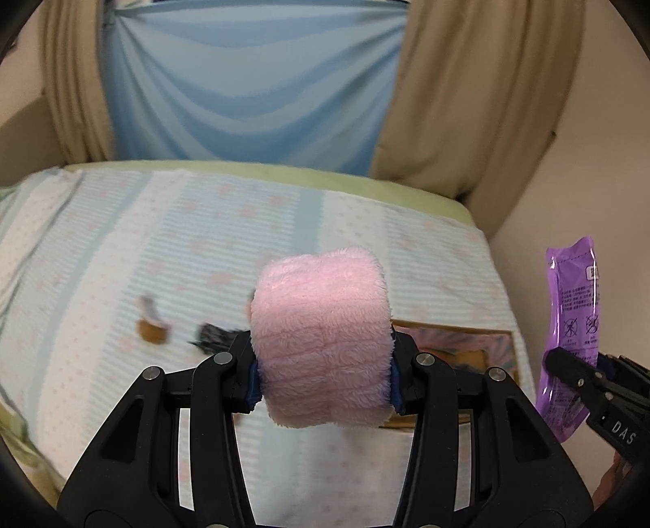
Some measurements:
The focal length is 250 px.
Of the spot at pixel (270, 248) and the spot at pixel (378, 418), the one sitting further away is the spot at pixel (270, 248).
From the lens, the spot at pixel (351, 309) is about 81 millimetres away.
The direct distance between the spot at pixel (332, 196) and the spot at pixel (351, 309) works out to 681 millimetres.
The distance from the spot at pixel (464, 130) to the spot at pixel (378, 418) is 775 millimetres.
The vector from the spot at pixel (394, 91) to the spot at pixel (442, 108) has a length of 167 millimetres.
